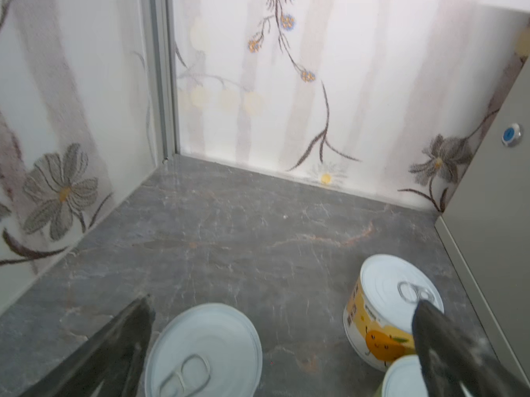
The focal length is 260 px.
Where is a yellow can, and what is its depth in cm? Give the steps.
Location: (390, 288)
Endpoints: (358, 354), (416, 267)
Span in pixels = √((416 - 358)² + (354 - 267)²) = 105 px
Physical span ≈ 9.6 cm
Distance = focal length · physical span / span in pixels = 260 · 9.6 / 105 = 23.8 cm
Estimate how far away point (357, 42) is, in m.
0.408
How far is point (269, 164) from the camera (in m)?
0.522
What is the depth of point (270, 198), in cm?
42.7
